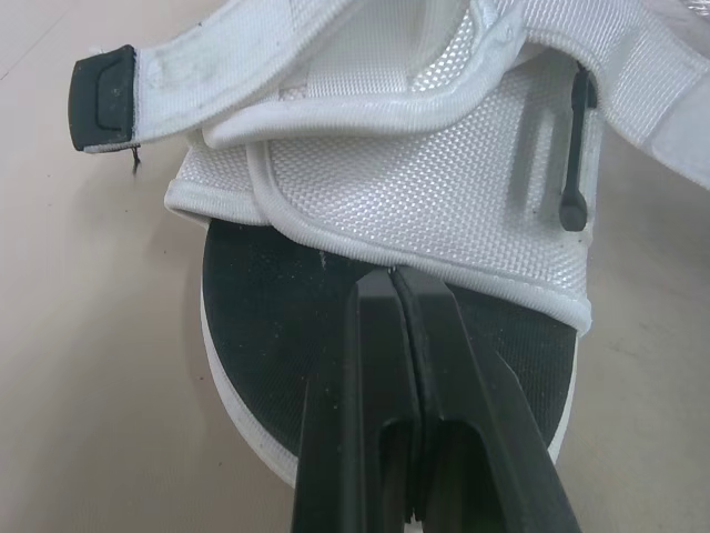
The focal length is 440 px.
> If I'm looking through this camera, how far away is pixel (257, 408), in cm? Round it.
9cm
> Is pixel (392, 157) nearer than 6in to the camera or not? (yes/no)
Yes
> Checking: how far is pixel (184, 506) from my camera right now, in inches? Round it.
4in
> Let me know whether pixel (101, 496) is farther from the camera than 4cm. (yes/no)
Yes
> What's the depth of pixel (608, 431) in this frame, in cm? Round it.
10cm
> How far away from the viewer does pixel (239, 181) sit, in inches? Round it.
4in
